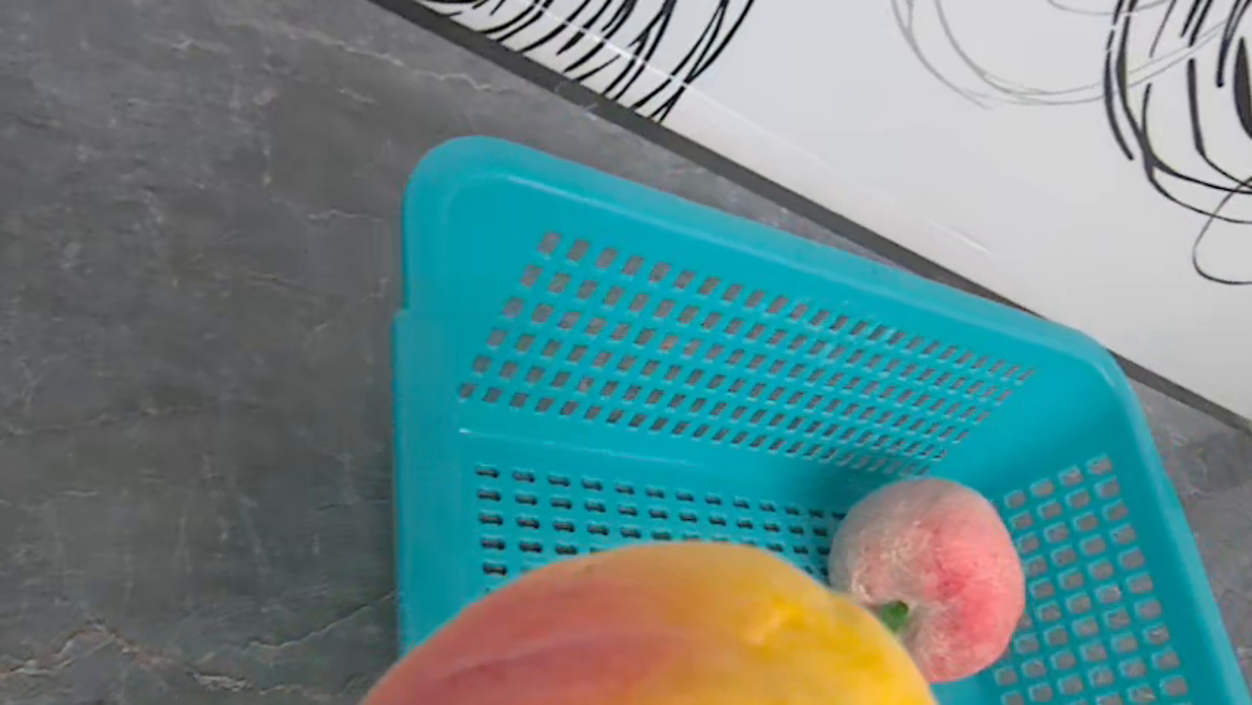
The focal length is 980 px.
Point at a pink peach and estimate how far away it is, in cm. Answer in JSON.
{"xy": [927, 563], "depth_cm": 39.4}
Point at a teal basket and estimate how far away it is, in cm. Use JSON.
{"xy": [664, 373], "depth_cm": 37.3}
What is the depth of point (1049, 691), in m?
0.44
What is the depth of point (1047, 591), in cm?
45.2
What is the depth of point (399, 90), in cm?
42.0
